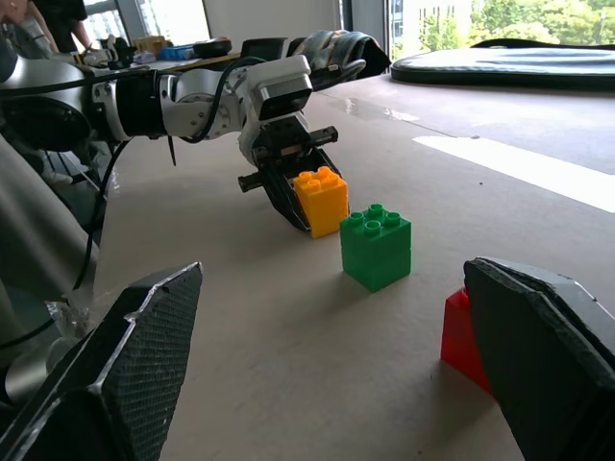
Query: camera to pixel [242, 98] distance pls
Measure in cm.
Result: around 34.1 centimetres
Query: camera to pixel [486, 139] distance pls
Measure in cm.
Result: around 39.7 centimetres
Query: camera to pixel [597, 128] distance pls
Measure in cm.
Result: around 38.0 centimetres
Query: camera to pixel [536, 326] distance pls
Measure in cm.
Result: around 6.8 centimetres
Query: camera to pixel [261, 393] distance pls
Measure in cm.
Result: around 17.4 centimetres
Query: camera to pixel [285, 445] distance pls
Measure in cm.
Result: around 15.2 centimetres
